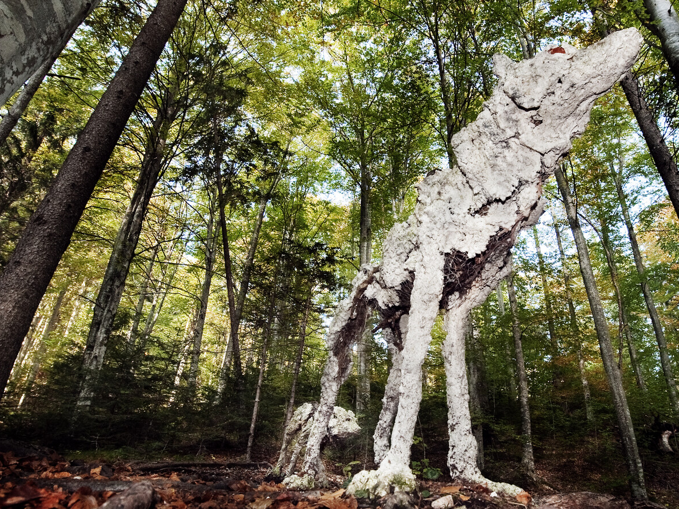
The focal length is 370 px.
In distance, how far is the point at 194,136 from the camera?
11499mm

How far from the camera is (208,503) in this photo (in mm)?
2867

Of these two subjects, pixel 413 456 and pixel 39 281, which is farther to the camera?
pixel 413 456

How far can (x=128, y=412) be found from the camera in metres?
9.49

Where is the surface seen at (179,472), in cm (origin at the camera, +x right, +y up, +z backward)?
(-217, -319, -600)

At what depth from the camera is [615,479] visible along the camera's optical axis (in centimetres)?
709

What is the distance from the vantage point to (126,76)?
512 cm

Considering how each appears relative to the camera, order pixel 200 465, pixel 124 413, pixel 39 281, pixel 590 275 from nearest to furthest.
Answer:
pixel 39 281, pixel 200 465, pixel 590 275, pixel 124 413

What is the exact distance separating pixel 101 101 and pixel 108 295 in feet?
22.2

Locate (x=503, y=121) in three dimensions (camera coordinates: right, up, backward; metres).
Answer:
(2.00, 1.59, -4.02)

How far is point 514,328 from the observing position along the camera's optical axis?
9.39m

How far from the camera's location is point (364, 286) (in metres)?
5.33

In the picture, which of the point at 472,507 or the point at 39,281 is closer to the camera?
the point at 472,507

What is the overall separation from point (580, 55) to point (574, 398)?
13.9 metres

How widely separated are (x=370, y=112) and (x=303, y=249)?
543cm

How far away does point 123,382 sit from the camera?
940 centimetres

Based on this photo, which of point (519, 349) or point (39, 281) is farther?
point (519, 349)

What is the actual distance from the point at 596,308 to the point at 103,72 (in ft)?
44.1

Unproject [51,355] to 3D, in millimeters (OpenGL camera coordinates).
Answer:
(-8728, -3229, -14027)

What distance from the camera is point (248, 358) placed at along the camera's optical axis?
14.2m

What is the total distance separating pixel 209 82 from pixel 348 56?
5931 millimetres

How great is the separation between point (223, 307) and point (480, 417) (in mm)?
14276

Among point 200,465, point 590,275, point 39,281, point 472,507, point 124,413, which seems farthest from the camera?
point 124,413
